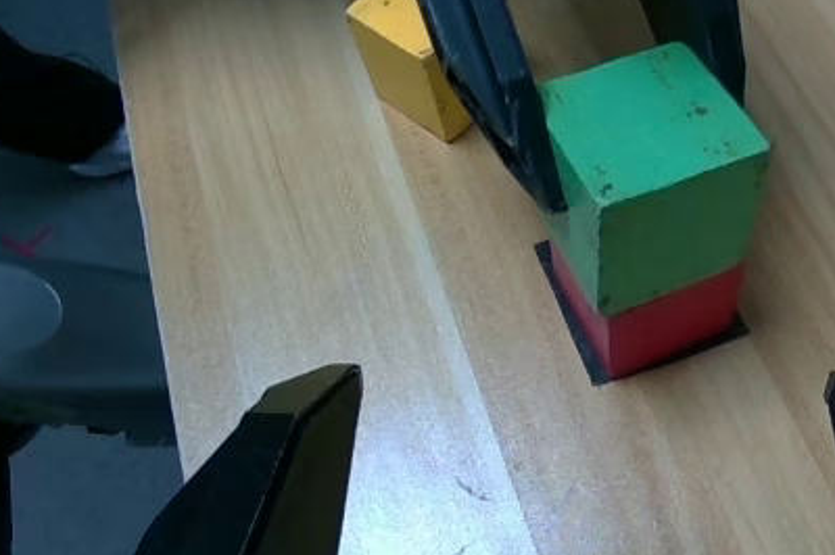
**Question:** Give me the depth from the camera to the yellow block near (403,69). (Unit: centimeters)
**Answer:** 26.7 centimeters.

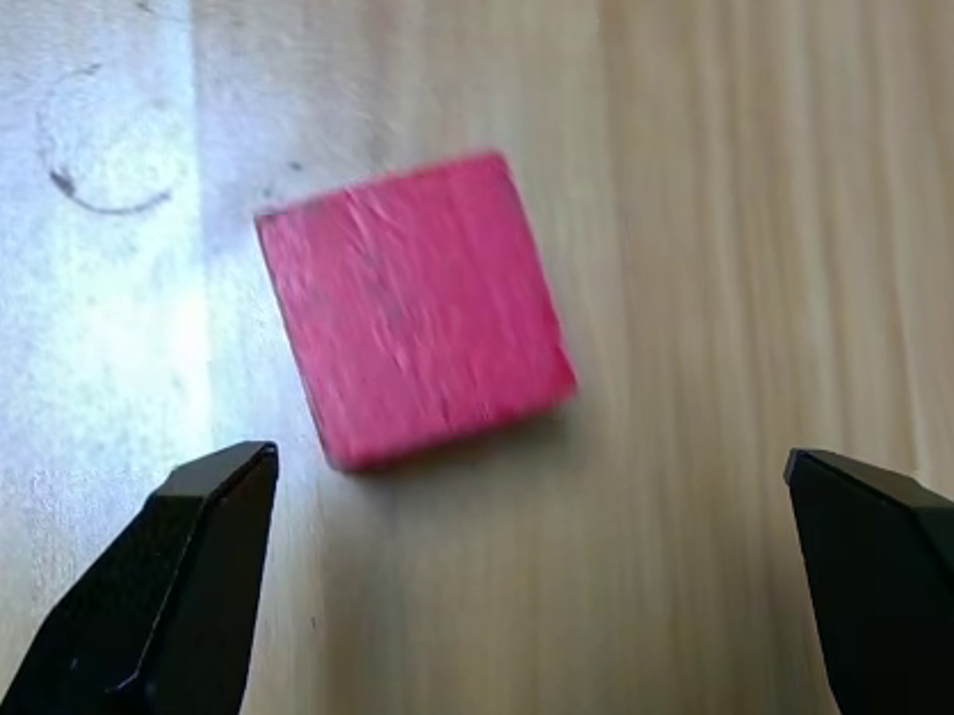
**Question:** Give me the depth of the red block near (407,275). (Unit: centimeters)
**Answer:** 13.7 centimeters.

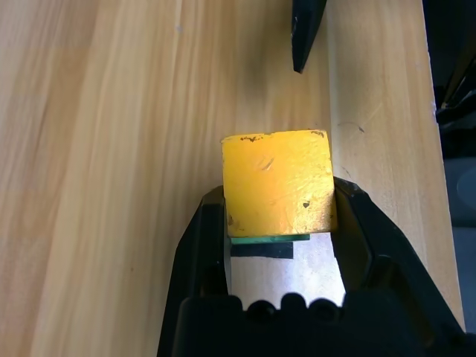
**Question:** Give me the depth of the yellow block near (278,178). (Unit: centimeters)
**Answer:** 11.0 centimeters.

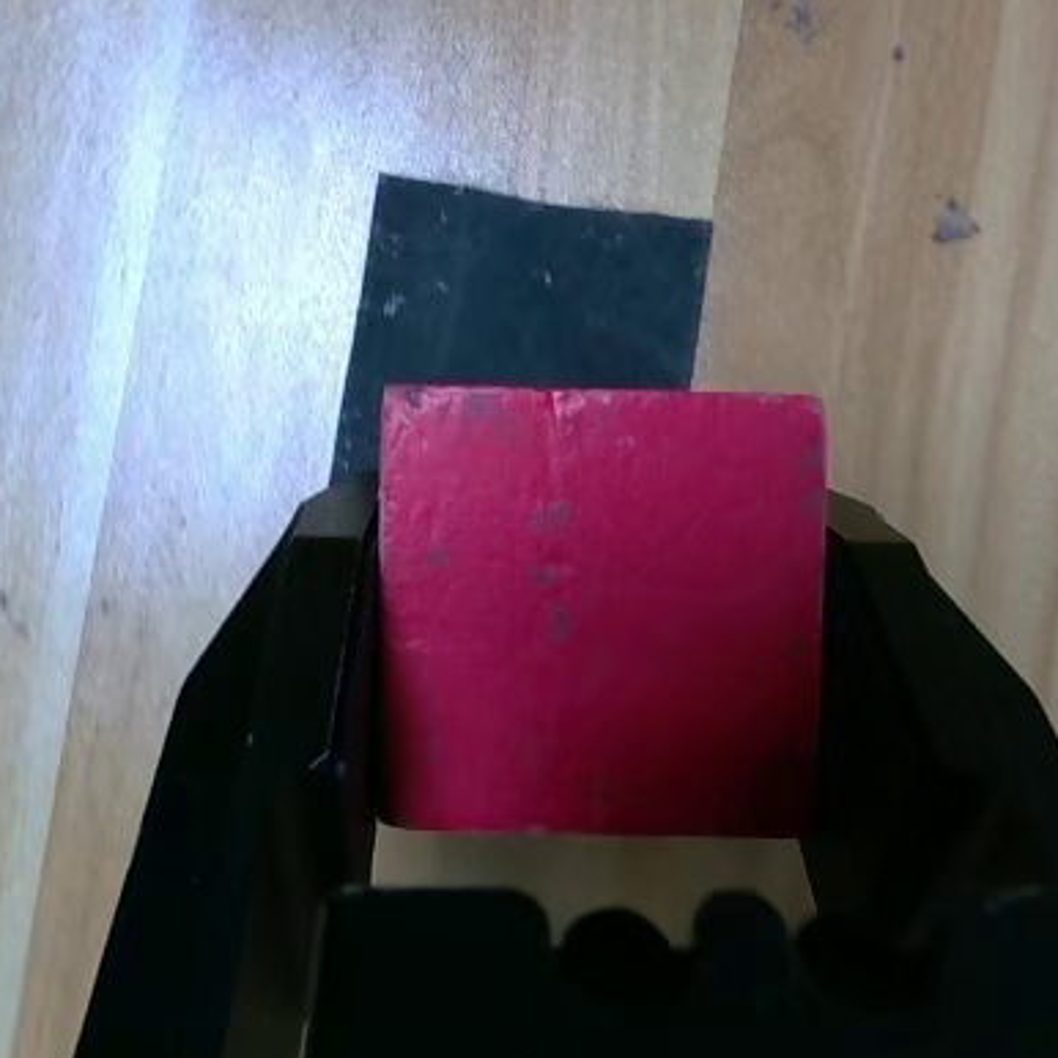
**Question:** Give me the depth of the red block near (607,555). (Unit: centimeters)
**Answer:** 10.3 centimeters.

